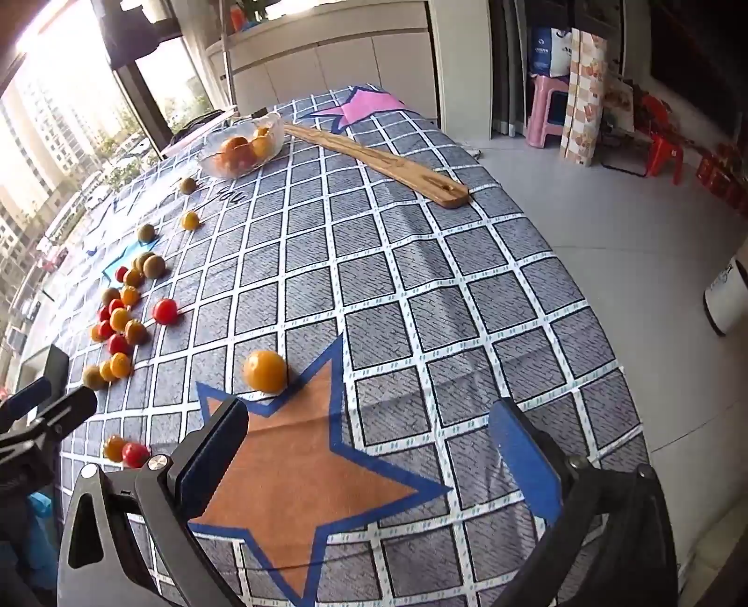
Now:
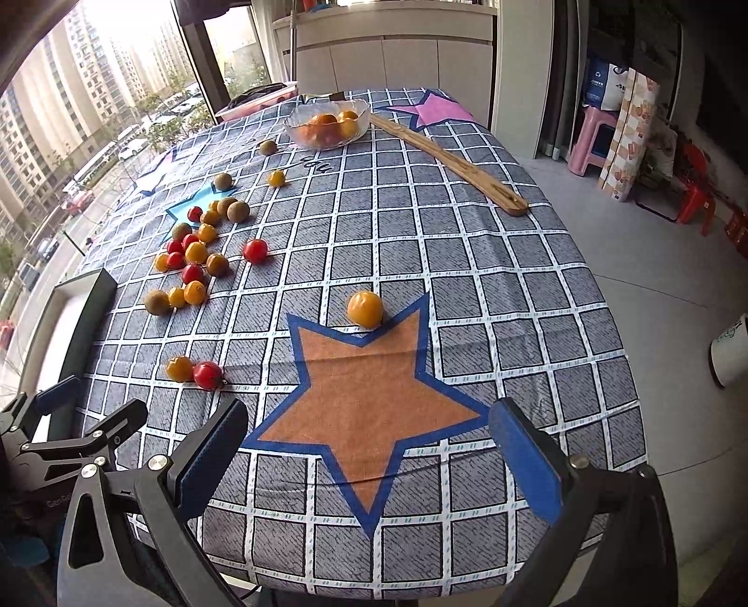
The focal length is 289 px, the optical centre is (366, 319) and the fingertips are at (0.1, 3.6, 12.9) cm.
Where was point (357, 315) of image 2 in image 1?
[254, 380]
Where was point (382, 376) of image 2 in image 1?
[293, 450]
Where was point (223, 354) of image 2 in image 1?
[148, 431]
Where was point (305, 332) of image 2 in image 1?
[213, 403]
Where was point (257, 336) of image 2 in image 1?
[173, 410]
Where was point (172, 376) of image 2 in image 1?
[112, 456]
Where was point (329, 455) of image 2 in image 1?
[251, 539]
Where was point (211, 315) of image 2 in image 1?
[135, 388]
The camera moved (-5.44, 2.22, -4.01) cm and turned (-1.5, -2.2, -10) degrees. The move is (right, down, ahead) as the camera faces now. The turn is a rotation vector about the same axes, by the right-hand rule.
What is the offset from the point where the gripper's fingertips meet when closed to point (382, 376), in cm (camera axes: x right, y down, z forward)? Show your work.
In image 1: (293, 450)
Lens distortion: too large to triangulate
Estimated depth ~ 18.0 cm
Right of the camera = (x - centre x) * depth / focal length = (382 - 366) * 18.0 / 289 = 1.0 cm
Down from the camera = (y - centre y) * depth / focal length = (376 - 319) * 18.0 / 289 = 3.6 cm
From the fingertips = (right, down, depth) - fingertips = (1.0, 3.6, 18.0) - (0.1, 3.6, 12.9) = (0.9, 0.0, 5.1) cm
Between the fingers? no
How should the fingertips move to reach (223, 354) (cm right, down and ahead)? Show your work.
In image 1: (148, 431)
Lens distortion: too large to triangulate
Estimated depth ~ 20.2 cm
Right of the camera ~ -11.0 cm
Down from the camera ~ 2.7 cm
From the fingertips = (right, down, depth) - fingertips = (-11.0, 2.7, 20.2) - (0.1, 3.6, 12.9) = (-11.1, -0.9, 7.3) cm
Between the fingers? no
